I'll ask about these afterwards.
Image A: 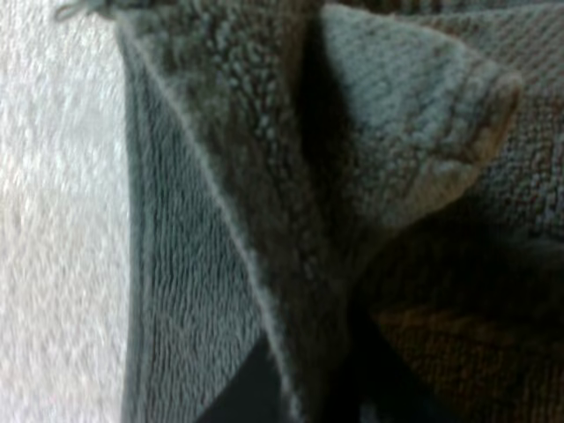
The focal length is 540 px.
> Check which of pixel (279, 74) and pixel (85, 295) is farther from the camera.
pixel (85, 295)
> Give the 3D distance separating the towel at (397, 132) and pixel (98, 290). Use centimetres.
approximately 13.6cm
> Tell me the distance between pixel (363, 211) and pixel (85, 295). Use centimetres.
approximately 13.9cm
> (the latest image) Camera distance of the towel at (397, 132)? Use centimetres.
approximately 9.2cm
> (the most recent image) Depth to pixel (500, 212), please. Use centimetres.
approximately 10.8cm
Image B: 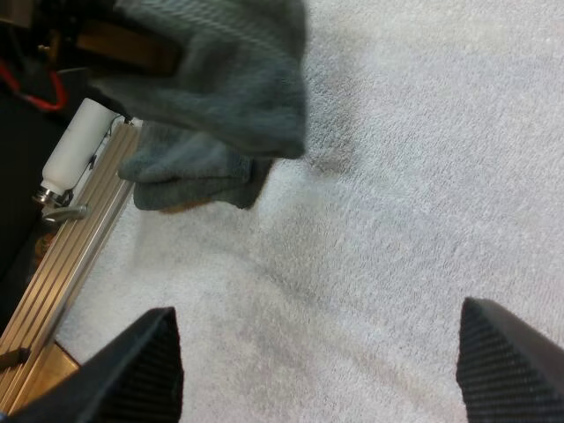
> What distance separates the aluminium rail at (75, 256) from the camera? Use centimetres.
approximately 58.8cm
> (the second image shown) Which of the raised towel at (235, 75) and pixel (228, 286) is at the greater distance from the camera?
pixel (228, 286)
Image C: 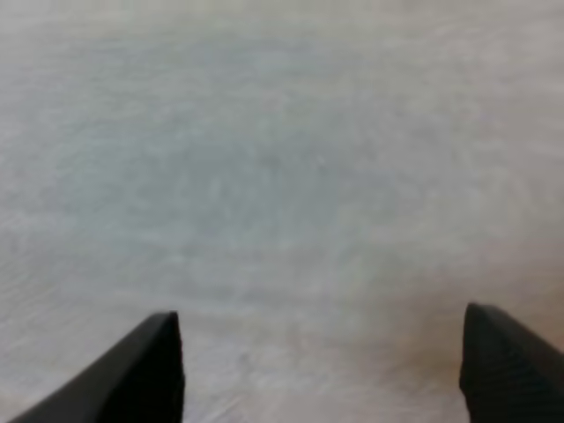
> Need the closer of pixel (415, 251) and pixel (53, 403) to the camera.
pixel (53, 403)
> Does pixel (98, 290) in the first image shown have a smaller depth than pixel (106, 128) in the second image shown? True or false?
true
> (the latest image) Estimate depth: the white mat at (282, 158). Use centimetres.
approximately 35.3cm
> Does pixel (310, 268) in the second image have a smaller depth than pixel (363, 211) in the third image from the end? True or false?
false
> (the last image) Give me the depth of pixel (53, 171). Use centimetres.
approximately 38.7cm
